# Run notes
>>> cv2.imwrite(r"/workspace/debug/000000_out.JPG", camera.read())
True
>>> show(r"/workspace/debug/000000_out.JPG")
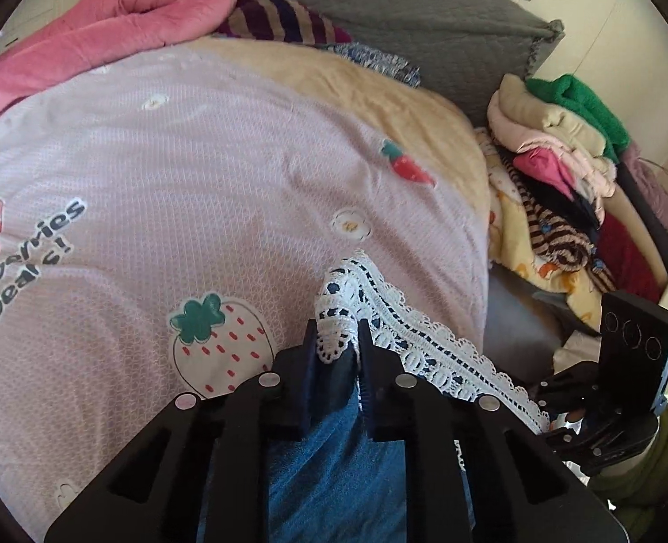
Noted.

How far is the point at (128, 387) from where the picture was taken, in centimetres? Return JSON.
{"estimate_cm": 10.2}
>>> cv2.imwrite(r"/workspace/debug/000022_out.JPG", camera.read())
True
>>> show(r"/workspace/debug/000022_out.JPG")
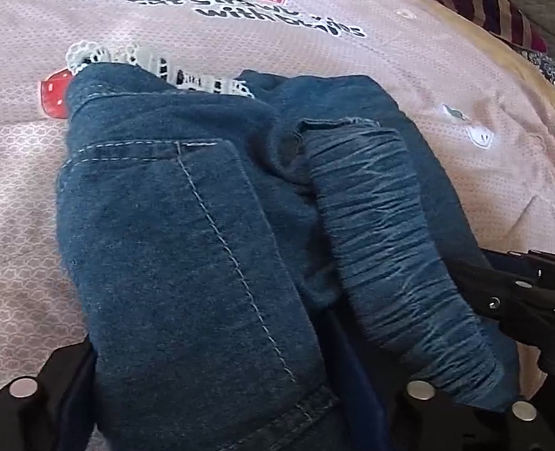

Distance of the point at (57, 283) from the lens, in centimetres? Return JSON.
{"estimate_cm": 11.6}
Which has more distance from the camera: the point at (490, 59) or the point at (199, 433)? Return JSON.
{"estimate": "point at (490, 59)"}
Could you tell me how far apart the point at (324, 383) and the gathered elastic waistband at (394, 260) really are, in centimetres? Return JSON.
{"estimate_cm": 3.9}
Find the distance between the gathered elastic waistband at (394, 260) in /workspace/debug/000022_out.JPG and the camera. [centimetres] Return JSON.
{"estimate_cm": 10.3}
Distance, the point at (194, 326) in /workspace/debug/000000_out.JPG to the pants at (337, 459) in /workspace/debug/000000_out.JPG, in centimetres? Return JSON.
{"estimate_cm": 10.2}
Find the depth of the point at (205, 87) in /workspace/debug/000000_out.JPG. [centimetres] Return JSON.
{"estimate_cm": 25.2}
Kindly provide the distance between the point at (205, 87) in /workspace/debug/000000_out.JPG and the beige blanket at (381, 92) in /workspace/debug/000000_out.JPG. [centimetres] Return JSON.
{"estimate_cm": 39.2}
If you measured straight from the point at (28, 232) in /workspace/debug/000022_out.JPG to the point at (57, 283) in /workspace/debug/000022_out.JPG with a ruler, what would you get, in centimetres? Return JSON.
{"estimate_cm": 2.7}
